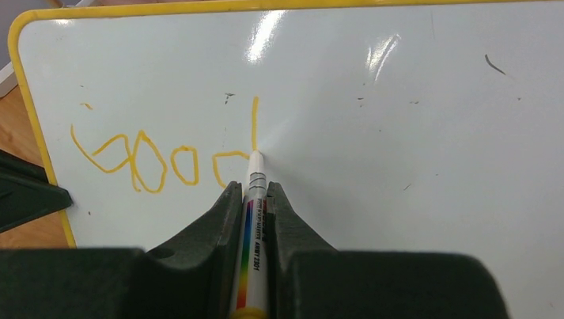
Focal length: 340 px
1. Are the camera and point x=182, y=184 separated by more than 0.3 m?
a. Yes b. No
b.
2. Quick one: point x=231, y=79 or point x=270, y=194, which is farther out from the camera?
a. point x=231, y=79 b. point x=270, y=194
a.
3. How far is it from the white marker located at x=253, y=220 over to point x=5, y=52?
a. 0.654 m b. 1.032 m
a.
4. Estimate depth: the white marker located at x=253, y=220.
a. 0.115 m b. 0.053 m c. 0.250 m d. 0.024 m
a.
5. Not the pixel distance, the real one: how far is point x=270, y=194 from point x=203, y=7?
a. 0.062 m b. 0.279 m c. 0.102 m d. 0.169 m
c.
